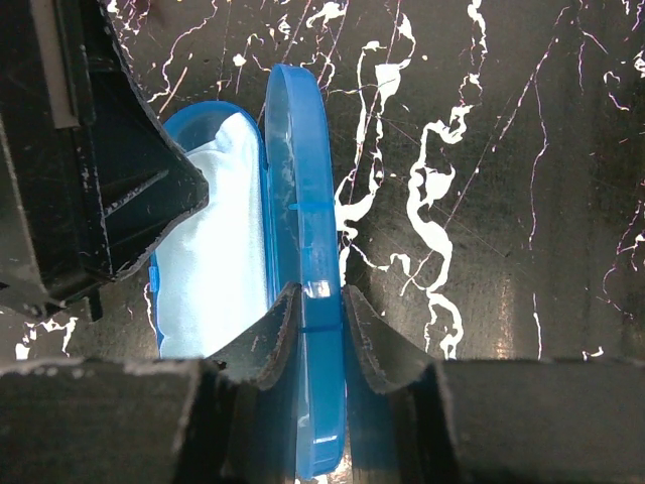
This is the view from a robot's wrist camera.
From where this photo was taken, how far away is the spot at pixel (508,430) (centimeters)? Approximately 3.0 cm.
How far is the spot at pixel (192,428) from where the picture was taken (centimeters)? Approximately 3.2 cm.
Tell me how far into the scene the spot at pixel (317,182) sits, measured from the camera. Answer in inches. Approximately 5.2 in.
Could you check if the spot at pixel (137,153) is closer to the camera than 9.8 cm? No.
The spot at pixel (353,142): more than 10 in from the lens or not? No.
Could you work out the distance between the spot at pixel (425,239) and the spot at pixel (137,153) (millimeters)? Approximately 139 mm.
